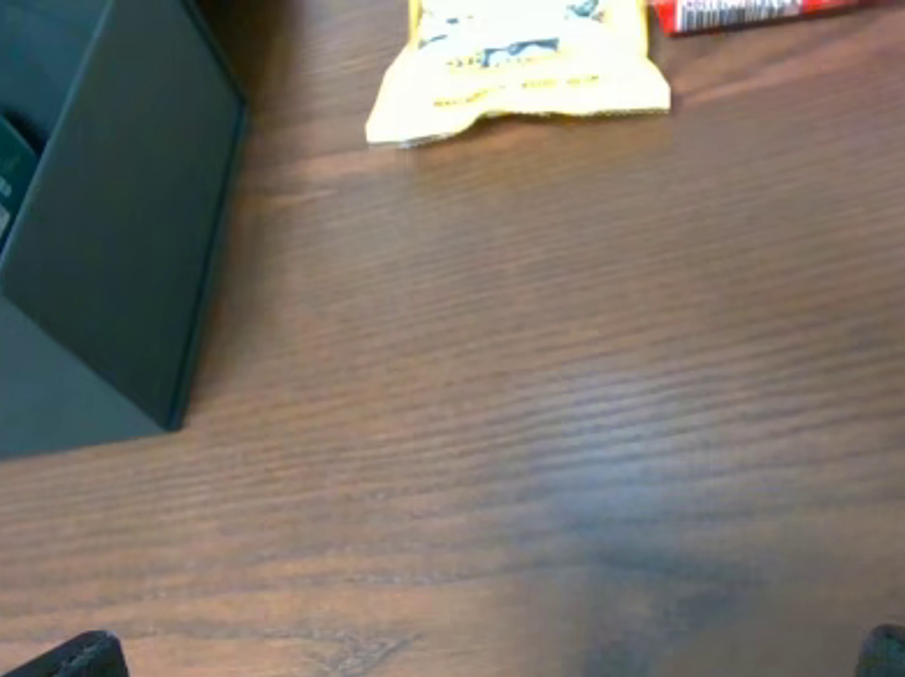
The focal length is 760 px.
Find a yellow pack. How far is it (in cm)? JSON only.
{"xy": [504, 56], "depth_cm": 27.6}
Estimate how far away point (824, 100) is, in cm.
25.8
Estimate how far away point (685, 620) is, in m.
0.183
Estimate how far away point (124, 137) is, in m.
0.249
